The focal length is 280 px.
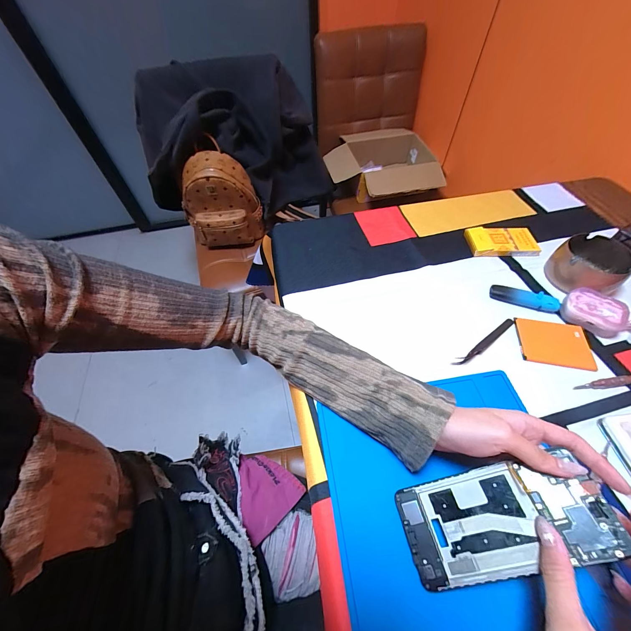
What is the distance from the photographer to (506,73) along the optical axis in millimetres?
852

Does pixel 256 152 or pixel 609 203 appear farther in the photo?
pixel 256 152

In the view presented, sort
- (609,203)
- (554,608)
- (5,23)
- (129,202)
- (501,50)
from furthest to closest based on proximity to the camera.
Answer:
1. (129,202)
2. (5,23)
3. (501,50)
4. (609,203)
5. (554,608)

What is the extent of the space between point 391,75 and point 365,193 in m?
0.46

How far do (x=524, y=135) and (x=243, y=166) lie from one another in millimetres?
1016

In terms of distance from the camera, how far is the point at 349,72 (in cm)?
108.6

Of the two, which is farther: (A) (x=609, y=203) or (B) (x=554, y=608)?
(A) (x=609, y=203)

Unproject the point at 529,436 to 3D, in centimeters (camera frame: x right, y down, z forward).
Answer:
(17.7, 10.0, 23.0)

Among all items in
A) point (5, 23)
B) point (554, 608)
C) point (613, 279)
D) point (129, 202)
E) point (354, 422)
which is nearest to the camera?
point (554, 608)

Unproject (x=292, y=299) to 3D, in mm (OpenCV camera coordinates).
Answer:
(-35, -25, 425)

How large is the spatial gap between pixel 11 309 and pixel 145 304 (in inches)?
3.25

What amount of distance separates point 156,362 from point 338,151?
114.5 centimetres

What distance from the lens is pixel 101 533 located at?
0.748 feet

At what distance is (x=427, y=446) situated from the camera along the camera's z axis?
0.24m

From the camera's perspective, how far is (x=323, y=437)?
0.30 metres

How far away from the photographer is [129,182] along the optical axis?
4.960 feet

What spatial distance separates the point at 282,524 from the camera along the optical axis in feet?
1.33

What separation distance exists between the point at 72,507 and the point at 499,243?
596 mm

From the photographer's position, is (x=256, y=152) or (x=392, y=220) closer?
(x=392, y=220)

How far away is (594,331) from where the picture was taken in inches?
14.09

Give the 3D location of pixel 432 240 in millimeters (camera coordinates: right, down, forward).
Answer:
(203, -130, 482)

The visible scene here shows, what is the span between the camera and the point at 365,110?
1.08 meters

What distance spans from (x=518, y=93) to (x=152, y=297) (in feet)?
4.08
